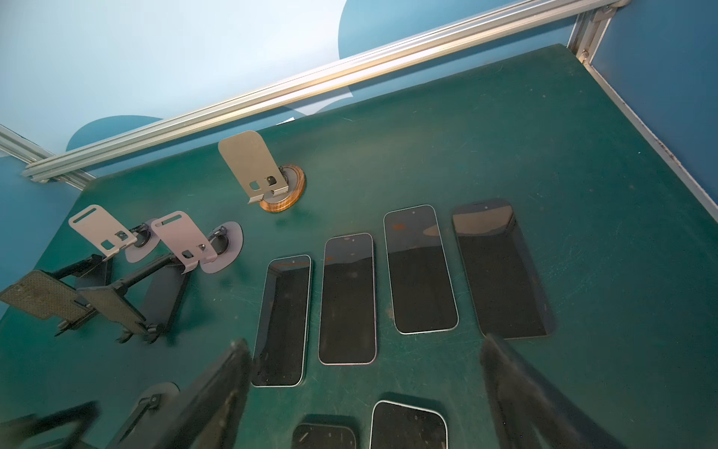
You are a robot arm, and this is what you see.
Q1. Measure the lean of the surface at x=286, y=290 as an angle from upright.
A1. ~89 deg

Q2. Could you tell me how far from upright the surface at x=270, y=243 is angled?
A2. ~90 deg

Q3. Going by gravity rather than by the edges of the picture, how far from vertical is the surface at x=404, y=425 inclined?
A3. ~89 deg

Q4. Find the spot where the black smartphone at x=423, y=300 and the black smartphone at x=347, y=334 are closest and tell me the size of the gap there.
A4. ~17 millimeters

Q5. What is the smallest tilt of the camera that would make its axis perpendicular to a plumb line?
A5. ~57 deg

